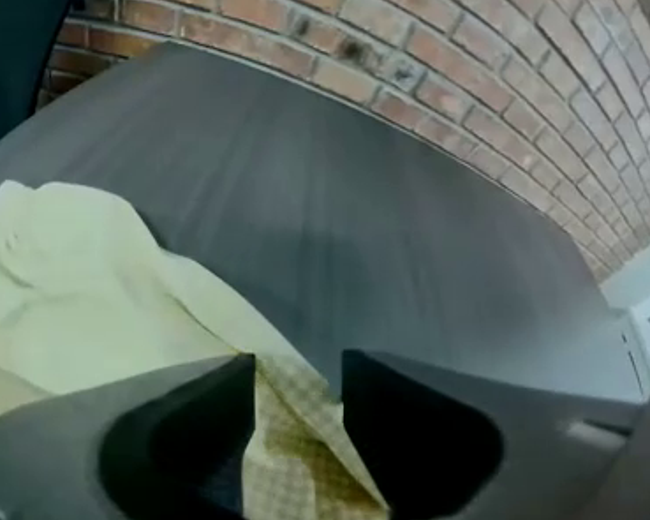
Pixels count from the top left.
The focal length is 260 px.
Input: How far is the point at x=275, y=212 from the dark grey table @ x=337, y=189 (m)?
Output: 0.083 m
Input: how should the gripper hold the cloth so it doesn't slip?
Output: Pinch a thick fold, lift slowly
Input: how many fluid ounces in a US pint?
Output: A US pint is 16 US fluid ounces.
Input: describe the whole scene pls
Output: A wide-angle view looks down on a dark grey surface next to a brick wall. A pale yellowish cloth lies on the left and runs down between two black gripper fingers at the bottom. Part of the cloth near the fingers has a checked pattern.
Input: Does the point at x=94, y=184 appear deeper in the image than the dark grey table @ x=337, y=189? Write 1 for yes and 0 for no.
Output: 0
